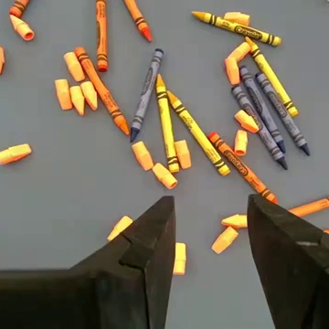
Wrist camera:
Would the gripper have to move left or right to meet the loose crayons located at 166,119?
Should be left.
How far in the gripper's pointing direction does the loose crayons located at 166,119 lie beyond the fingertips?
Roughly 0.165 meters.
